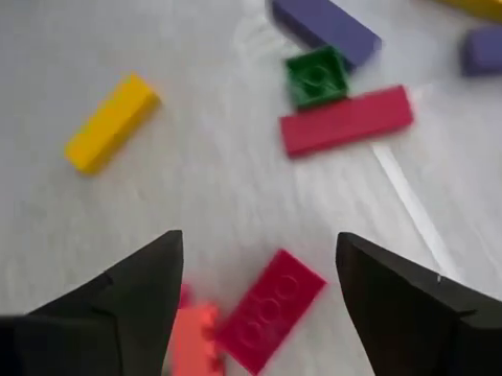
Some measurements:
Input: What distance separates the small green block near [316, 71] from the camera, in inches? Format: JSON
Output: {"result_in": 8.2}
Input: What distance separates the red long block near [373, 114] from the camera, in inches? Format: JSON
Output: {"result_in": 7.8}
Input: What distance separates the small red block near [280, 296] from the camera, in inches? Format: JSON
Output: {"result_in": 7.3}
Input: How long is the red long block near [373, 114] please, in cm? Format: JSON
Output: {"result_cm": 7.4}
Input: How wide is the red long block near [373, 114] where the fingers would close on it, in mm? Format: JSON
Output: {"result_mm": 24}
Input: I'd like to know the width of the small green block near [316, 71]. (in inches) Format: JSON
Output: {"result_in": 1.3}
